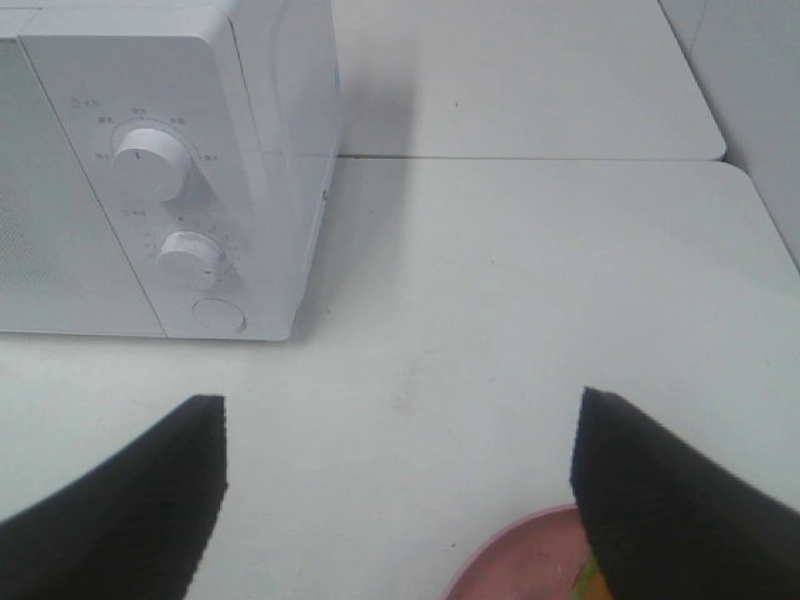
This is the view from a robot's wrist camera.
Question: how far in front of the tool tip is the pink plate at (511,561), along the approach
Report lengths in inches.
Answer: 6.8 inches.

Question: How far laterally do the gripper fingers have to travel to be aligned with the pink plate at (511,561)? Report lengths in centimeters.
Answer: 6.7 centimeters right.

